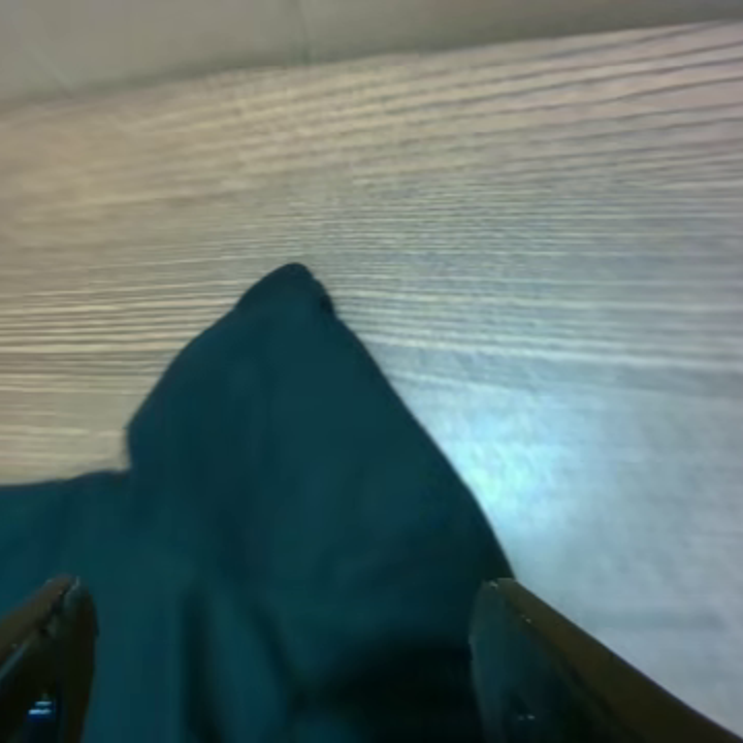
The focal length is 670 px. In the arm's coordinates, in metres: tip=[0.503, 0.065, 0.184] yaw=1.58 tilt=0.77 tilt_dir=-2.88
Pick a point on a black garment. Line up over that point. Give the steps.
Black garment: pixel (283, 554)
Where the gripper would land: (393, 595)
Offset right in the image ≈ -0.044 m
Offset up in the image ≈ 0.016 m
Image right, in the arm's axes = (cos(yaw), sin(yaw)) = (cos(1.58), sin(1.58)) = (-0.009, 1.000)
Image up, in the arm's axes = (-sin(yaw), cos(yaw)) = (-1.000, -0.009)
Move = offset right · image right + offset up · image up = -0.044 · (-0.009, 1.000) + 0.016 · (-1.000, -0.009) = (-0.016, -0.044) m
New position = tip + move = (0.503, 0.065) + (-0.016, -0.044) = (0.487, 0.021) m
Length of the move = √((-0.016)² + (-0.044)²) = 0.047 m
Already lined up (within 0.02 m)? 0.047 ≥ 0.02, so no
